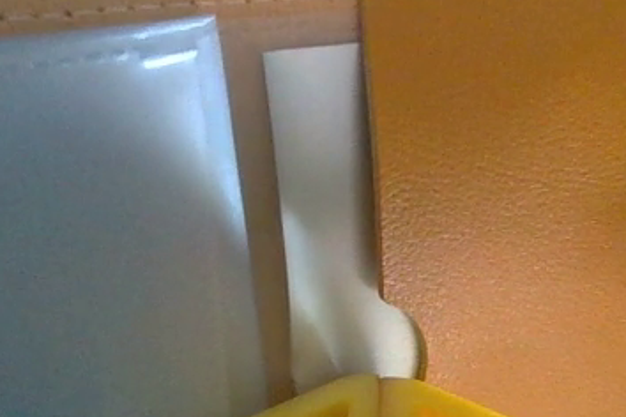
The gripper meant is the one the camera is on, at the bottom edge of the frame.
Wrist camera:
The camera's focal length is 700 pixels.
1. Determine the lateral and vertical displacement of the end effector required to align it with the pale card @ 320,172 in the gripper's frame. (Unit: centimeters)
0.7 cm to the left; 3.3 cm up
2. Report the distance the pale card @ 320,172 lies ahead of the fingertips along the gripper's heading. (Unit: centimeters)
~0.8 cm
